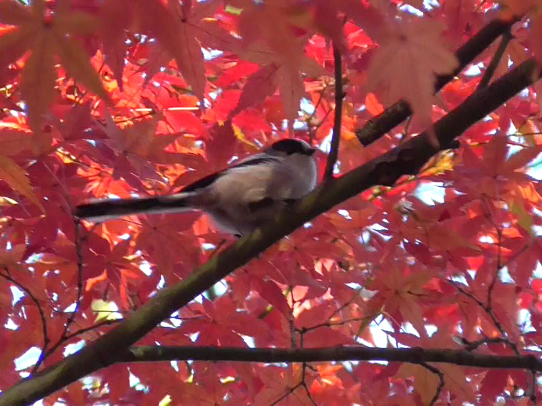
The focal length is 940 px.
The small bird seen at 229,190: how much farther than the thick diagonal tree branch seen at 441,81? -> 3.7 inches
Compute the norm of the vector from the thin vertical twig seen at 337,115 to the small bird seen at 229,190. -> 5.9 inches
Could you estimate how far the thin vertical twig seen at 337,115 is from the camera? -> 17.2 inches
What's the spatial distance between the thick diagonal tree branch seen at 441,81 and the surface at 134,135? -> 6.6 inches
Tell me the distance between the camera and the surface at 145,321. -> 18.4 inches
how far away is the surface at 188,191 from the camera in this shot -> 22.4 inches
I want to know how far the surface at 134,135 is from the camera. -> 20.2 inches
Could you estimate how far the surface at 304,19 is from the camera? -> 14.7 inches
